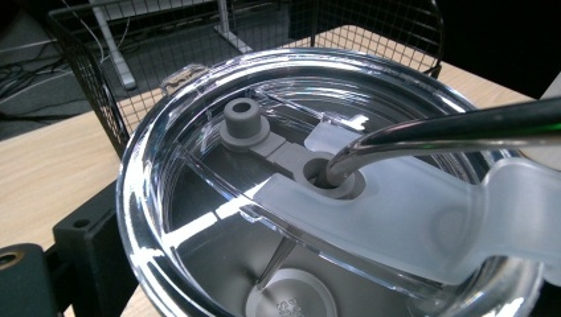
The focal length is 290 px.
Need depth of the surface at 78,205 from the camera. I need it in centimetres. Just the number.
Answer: 30.0
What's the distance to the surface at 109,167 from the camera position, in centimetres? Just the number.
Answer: 33.8
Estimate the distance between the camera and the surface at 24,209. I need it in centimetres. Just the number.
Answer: 29.6
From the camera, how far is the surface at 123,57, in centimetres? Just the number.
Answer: 174.6
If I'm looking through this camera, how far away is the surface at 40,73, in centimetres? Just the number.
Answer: 169.1
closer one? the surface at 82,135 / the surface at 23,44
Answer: surface at 82,135
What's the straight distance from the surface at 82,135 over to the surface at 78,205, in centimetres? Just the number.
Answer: 12.1
